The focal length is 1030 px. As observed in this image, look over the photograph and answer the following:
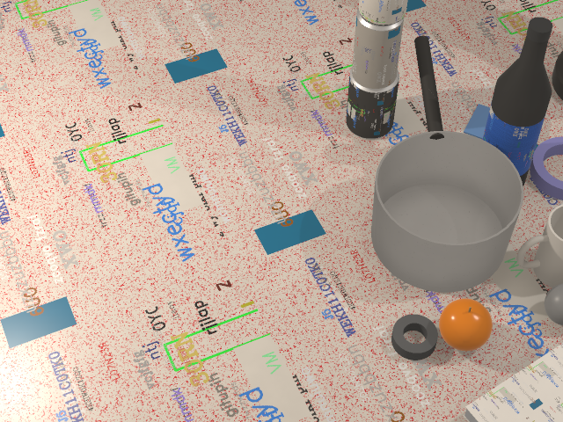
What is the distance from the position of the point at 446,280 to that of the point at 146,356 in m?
0.416

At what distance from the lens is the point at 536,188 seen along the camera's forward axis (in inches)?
60.37

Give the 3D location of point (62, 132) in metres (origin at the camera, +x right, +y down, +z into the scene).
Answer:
(-0.340, -0.123, 1.599)

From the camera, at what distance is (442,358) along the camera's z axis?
1355mm

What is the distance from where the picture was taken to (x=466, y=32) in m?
1.742

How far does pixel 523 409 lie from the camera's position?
4.206 ft

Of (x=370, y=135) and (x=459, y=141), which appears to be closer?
(x=459, y=141)

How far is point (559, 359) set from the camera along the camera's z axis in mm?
1326

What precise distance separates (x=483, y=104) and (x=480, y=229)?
25.5 centimetres

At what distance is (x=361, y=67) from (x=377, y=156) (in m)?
0.159

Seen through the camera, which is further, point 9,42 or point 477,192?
point 9,42

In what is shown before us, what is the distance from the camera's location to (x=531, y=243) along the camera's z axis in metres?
1.367

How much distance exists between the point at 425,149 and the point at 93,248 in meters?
0.494

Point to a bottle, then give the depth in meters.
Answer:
(522,100), 1.374 meters

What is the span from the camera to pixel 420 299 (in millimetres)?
1412

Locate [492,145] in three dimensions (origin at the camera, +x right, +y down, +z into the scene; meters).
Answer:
(0.294, -0.091, 1.432)

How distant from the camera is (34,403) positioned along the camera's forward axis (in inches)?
51.63

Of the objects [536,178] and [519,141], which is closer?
[519,141]
